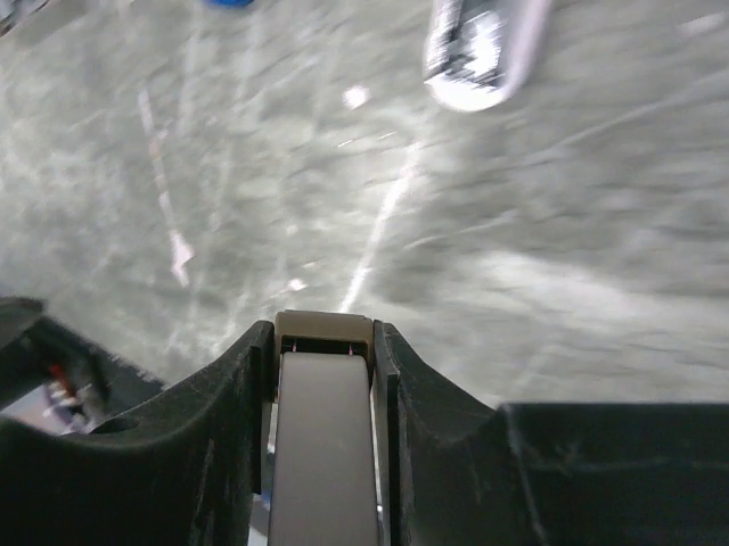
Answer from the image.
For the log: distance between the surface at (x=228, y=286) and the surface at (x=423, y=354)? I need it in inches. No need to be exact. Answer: 4in
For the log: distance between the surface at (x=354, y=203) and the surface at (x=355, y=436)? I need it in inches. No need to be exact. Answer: 4in
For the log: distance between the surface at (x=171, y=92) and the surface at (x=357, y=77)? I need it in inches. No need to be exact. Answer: 4in
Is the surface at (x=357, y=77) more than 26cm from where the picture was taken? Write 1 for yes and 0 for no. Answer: 0
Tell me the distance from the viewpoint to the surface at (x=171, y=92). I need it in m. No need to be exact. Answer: 0.22m
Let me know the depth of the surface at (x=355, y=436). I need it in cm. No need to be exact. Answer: 10cm
